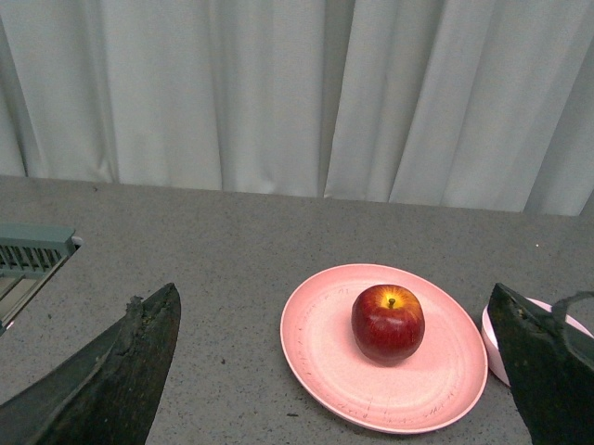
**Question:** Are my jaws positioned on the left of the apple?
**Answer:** yes

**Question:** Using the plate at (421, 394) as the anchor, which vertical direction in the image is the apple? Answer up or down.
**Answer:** up

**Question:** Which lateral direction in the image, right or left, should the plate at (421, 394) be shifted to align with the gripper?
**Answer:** left

